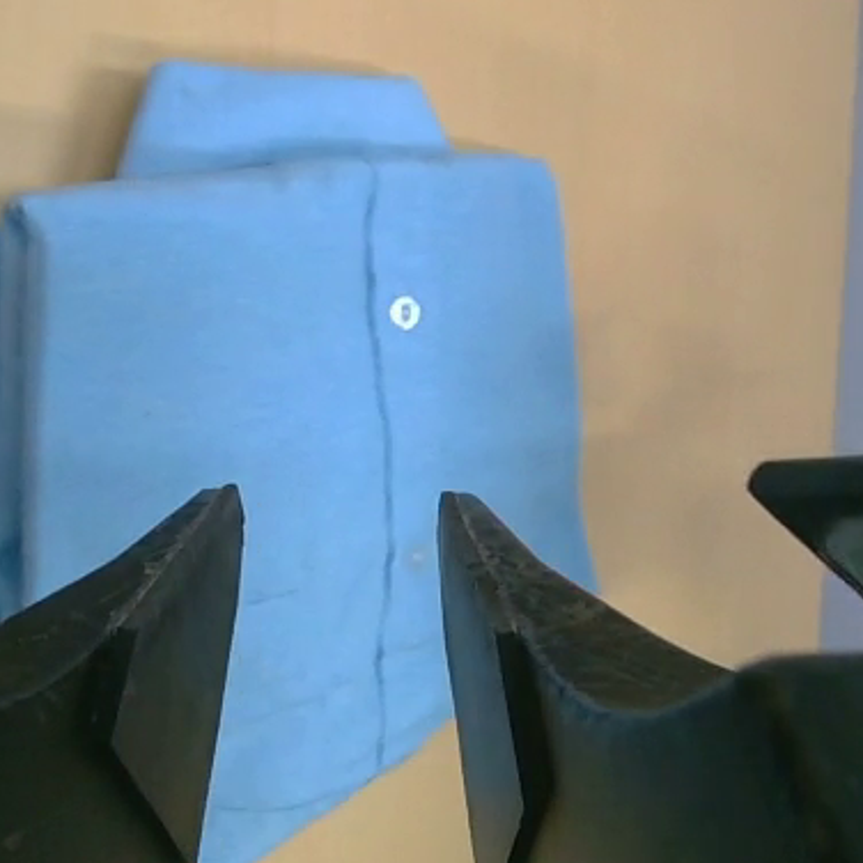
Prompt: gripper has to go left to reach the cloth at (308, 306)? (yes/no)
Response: Yes.

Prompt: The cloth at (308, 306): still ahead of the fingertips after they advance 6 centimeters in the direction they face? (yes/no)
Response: Yes.

